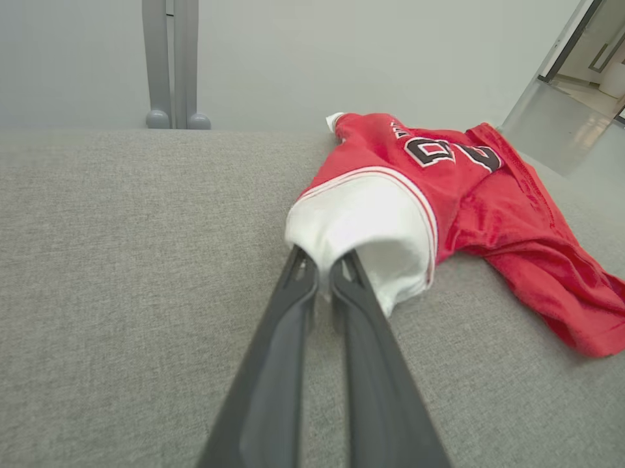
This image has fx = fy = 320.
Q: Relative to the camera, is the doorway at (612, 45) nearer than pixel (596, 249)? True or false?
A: false
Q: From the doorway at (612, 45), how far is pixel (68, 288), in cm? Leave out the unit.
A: 548.3
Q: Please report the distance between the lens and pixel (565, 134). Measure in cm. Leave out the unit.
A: 238.4
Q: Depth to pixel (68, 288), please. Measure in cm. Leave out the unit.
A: 15.5
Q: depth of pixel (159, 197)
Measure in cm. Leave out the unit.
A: 21.7
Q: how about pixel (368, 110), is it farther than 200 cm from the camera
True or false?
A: false
